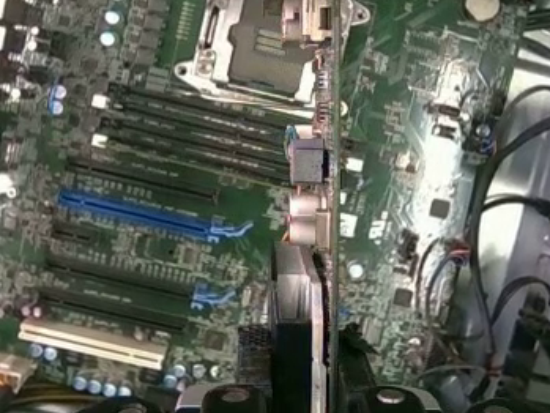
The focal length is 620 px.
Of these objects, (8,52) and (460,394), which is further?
(460,394)

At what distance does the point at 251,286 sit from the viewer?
0.378 m

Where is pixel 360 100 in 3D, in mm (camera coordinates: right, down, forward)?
(50, -63, 362)

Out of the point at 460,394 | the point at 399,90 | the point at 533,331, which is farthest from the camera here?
the point at 460,394

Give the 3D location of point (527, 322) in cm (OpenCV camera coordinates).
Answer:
(13.8, 6.3, 34.4)

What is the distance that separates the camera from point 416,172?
371mm

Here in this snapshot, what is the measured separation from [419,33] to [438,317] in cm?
17.2

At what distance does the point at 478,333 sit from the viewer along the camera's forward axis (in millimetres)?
384

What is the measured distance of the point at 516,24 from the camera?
1.173ft

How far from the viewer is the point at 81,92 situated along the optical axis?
1.167 feet

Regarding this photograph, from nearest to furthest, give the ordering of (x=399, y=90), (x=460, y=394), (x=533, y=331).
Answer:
(x=533, y=331) < (x=399, y=90) < (x=460, y=394)

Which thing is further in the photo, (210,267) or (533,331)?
(210,267)

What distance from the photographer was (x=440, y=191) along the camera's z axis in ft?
1.224

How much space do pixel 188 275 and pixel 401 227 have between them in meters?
0.131

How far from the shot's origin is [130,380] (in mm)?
383

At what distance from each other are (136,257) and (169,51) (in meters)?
0.124

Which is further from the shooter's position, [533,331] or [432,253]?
[432,253]

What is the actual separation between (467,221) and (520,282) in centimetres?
4.9

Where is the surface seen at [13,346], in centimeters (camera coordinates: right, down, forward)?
(-15.8, 8.4, 38.0)

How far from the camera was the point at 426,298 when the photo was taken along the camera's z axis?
38.3cm

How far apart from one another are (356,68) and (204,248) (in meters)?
0.140

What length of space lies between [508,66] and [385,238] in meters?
0.125

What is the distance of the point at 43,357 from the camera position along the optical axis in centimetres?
37.9
